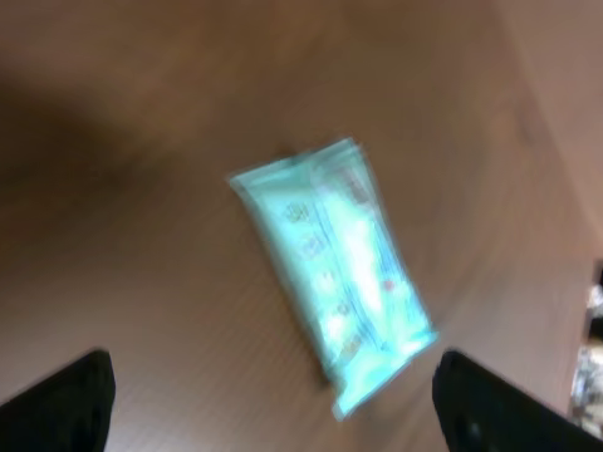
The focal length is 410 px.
Measured end to end, the packet near 308,193 is approximately 0.15 m.
